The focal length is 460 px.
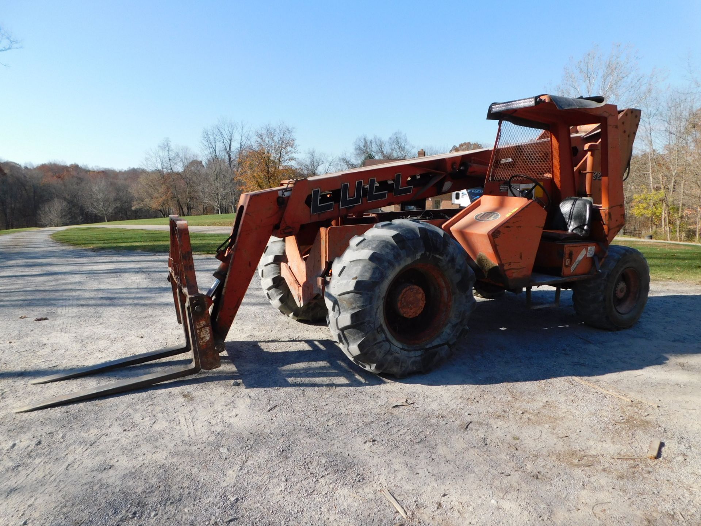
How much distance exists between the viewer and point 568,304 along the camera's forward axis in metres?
7.38

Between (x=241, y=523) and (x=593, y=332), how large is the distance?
4989 mm

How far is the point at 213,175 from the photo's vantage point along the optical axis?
61312 millimetres

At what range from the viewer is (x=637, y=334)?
573 centimetres

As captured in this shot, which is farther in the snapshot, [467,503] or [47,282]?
[47,282]

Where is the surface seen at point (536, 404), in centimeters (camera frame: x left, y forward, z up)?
(-155, 380, -118)

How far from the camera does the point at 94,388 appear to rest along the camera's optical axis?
12.8ft

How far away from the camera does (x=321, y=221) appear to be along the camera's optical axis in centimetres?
497

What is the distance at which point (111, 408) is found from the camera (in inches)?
145

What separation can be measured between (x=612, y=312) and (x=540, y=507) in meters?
3.95

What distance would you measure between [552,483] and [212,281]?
7.80 m

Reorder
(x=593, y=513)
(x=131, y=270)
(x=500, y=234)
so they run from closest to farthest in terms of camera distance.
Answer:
(x=593, y=513)
(x=500, y=234)
(x=131, y=270)

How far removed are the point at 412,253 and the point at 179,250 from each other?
2170 millimetres

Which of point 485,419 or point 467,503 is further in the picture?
point 485,419

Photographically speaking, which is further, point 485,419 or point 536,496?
point 485,419

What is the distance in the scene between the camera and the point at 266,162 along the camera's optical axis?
37.0 m

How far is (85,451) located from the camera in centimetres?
308

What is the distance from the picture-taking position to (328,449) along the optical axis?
122 inches

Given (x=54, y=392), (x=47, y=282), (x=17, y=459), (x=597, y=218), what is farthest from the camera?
(x=47, y=282)

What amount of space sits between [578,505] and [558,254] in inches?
132

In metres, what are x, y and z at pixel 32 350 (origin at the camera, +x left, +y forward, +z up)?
(3.56, 5.11, -0.98)

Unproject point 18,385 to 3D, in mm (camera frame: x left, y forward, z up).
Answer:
(3028, 4156, -1113)

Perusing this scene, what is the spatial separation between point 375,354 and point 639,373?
2644mm
